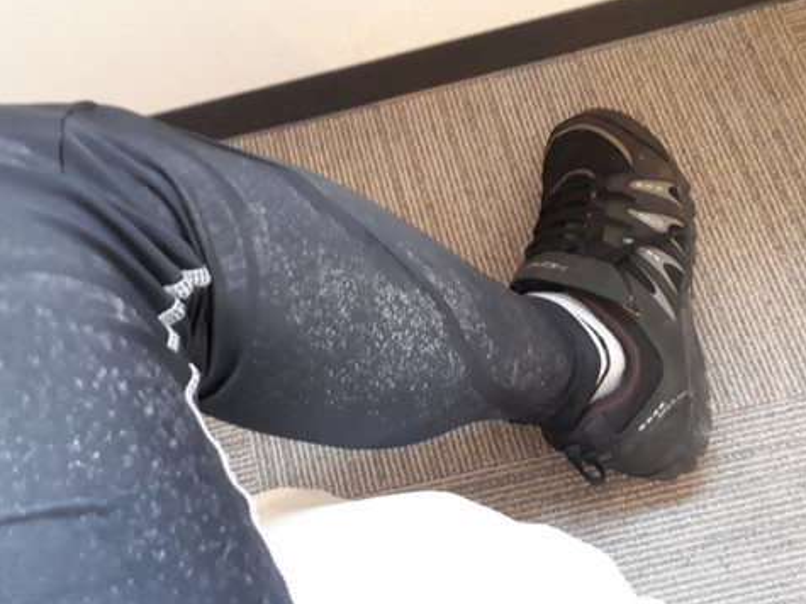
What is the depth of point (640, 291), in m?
0.549
